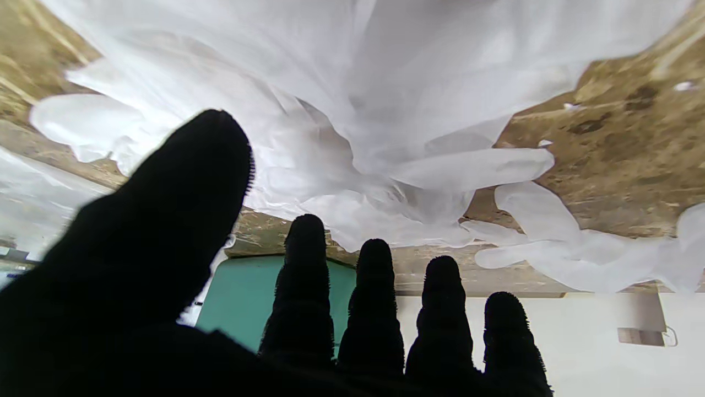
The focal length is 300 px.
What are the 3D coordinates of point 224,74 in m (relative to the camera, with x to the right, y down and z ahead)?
(-0.051, -0.050, 0.117)

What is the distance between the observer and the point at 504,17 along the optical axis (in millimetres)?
82

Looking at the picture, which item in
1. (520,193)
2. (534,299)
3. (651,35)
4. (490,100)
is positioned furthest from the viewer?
(534,299)

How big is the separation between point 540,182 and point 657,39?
0.080m

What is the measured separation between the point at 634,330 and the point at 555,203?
39.5 cm

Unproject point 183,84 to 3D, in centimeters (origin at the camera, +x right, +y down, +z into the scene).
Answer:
(-7.2, -4.9, 12.4)

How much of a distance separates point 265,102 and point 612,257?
0.820 ft

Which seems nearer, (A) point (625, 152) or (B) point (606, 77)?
(B) point (606, 77)

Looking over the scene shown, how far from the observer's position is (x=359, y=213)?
0.706ft

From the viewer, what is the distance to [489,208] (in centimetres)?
19.0

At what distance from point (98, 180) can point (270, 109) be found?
0.184 meters

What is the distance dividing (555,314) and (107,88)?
0.588 meters

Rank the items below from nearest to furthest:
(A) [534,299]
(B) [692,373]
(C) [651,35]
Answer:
(C) [651,35] < (B) [692,373] < (A) [534,299]

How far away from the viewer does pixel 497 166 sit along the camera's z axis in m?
0.142

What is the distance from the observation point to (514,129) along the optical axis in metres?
0.120

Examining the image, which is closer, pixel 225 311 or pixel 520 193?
pixel 520 193

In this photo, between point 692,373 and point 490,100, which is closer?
point 490,100

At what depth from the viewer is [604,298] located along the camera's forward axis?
0.438m

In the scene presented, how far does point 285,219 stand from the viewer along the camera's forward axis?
263 mm

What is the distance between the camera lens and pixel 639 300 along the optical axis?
0.410 meters

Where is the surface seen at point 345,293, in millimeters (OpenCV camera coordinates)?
(-15, 116, 389)

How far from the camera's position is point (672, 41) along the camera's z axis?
0.264ft

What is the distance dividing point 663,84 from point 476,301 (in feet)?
1.757
